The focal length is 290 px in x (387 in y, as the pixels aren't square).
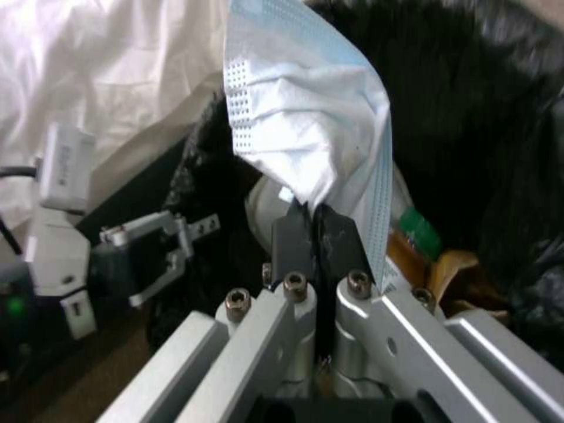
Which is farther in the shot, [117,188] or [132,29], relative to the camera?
[117,188]

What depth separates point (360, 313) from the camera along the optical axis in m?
0.08

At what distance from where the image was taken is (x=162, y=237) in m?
0.21

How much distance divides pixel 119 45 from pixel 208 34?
0.377 feet

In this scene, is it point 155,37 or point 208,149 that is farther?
point 155,37

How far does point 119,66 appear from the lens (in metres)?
0.38

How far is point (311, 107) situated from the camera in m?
0.14

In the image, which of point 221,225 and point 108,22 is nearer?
point 221,225

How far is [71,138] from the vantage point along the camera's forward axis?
0.19m

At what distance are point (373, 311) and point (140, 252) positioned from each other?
16.1 cm

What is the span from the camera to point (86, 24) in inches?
14.04

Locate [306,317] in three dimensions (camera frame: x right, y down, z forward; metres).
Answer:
(0.007, 0.024, 0.086)

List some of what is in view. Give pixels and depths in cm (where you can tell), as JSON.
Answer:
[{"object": "white pleated face mask", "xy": [311, 136], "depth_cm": 13.1}, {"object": "black bag", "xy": [470, 117]}]

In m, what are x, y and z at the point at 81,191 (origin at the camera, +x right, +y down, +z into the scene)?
(-0.134, -0.011, 0.191)

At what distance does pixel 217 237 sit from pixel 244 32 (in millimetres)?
149

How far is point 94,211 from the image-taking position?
0.48 m

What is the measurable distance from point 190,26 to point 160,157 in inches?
6.85

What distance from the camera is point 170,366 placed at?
66 mm
